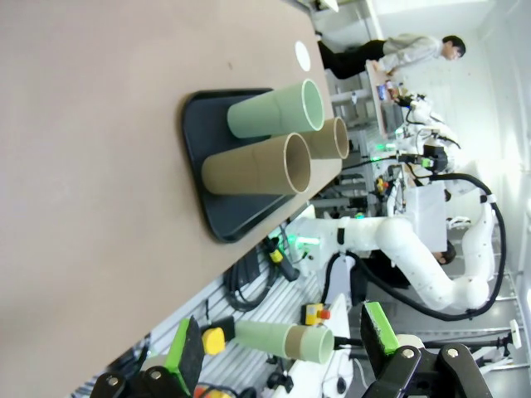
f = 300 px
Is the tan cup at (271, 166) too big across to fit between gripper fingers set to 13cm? nope
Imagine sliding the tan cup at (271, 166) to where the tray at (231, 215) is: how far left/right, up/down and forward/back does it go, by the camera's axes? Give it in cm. 7.0 to the left / 6.9 down / 14.0 forward
